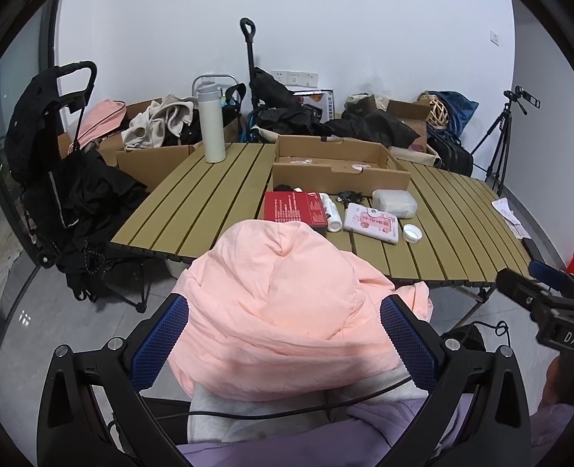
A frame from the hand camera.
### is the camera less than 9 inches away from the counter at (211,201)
no

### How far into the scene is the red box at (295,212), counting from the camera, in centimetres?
38.3 centimetres

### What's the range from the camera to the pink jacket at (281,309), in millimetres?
219 millimetres

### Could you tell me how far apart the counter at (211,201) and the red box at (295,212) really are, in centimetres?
19.5 centimetres

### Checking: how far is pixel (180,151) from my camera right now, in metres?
0.705 metres

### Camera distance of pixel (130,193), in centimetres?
68.2 centimetres

